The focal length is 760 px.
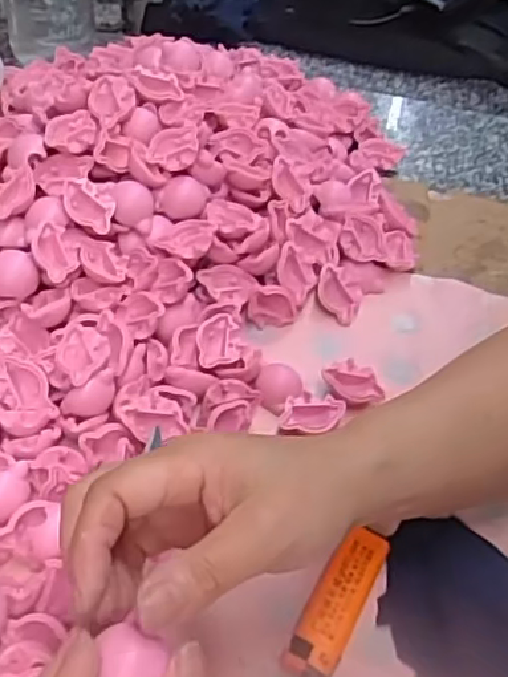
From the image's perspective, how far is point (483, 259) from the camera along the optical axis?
525 mm

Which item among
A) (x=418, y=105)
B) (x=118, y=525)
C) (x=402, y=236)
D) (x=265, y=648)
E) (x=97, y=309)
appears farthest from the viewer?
(x=418, y=105)

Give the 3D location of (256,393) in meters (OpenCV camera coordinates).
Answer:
(0.001, 0.030, 0.421)

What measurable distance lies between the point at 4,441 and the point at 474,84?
49.1 centimetres

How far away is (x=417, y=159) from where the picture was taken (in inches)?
23.27

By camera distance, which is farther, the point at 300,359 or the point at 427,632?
the point at 300,359

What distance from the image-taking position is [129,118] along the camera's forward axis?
45.8 cm

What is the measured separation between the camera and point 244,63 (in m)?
0.587

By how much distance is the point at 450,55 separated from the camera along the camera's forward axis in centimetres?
67.0

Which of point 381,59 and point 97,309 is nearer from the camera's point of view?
point 97,309

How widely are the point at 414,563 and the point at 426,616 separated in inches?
0.98

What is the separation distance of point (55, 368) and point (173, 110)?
184mm

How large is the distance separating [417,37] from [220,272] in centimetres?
34.9

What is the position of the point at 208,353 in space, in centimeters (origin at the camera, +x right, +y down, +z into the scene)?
(-2.6, 0.9, 43.9)

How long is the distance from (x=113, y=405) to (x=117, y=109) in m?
0.181

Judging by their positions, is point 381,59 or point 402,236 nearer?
point 402,236

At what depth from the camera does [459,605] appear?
0.372 meters

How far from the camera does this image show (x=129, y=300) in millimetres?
437

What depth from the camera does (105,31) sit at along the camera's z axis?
682 mm

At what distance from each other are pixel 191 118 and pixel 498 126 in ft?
0.941

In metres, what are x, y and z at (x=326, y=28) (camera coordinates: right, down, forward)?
(0.065, -0.276, 0.682)

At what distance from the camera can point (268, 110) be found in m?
0.527

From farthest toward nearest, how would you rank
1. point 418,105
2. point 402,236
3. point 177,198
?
point 418,105, point 402,236, point 177,198
